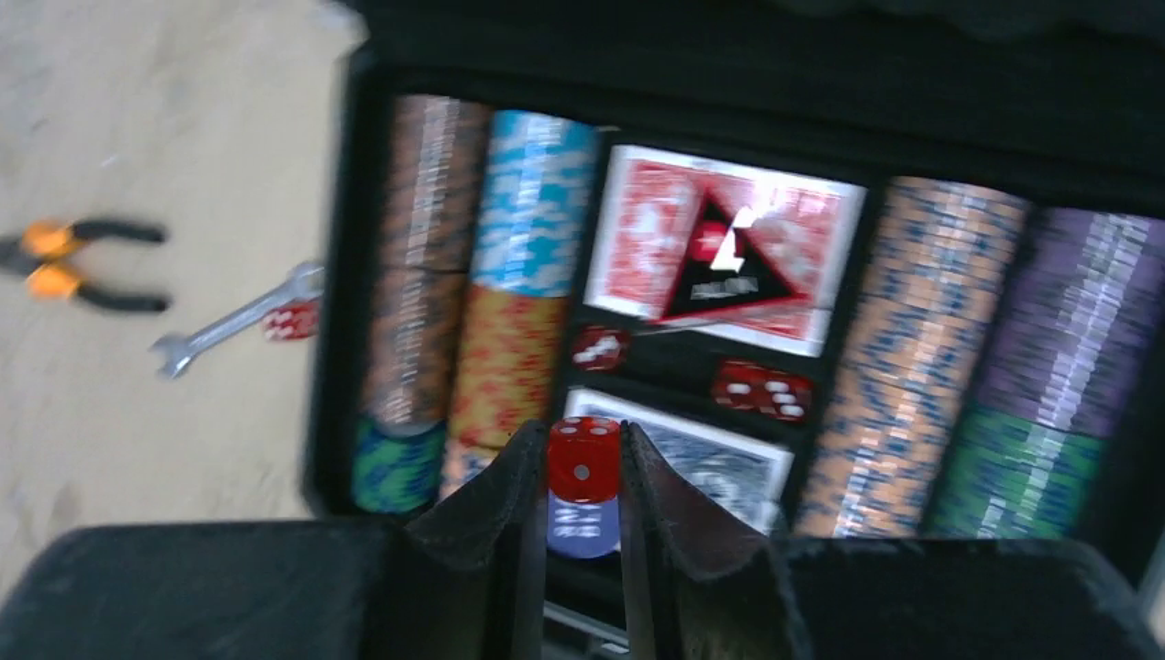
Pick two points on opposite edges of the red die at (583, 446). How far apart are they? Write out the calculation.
Actual size ≈ 2.0 cm
Endpoints: (583, 417), (583, 502)
Size in pixels = 502 − 417 = 85 px
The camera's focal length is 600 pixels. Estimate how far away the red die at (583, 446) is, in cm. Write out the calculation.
Distance = focal length × actual size / size in pixels = 600 × 2.0 / 85 = 14.1 cm
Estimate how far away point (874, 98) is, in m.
0.184
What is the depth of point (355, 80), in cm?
23.3
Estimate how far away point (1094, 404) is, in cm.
18.5
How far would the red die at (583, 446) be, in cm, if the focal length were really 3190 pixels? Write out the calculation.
Distance = focal length × actual size / size in pixels = 3190 × 2.0 / 85 = 75.1 cm
